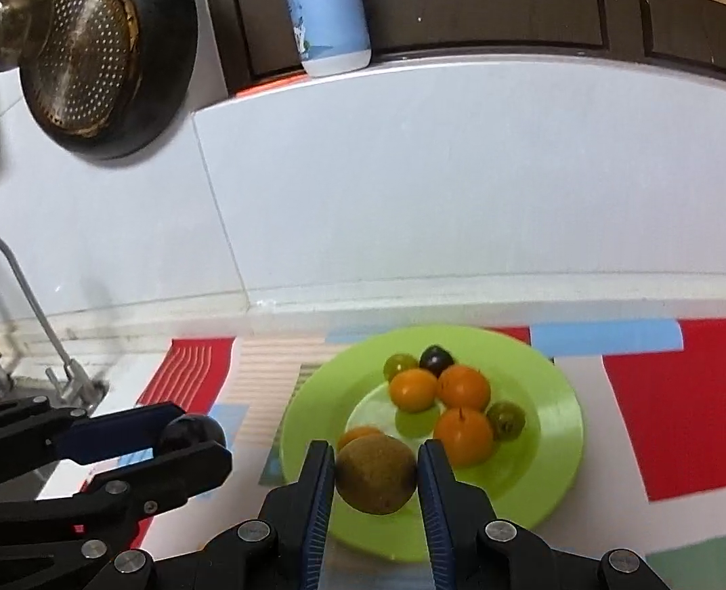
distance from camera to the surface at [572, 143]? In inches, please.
11.3
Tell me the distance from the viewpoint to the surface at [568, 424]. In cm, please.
25.4
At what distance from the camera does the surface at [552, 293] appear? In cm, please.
34.8
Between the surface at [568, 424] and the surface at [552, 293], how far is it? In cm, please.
13.4
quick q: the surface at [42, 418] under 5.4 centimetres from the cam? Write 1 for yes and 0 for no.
0
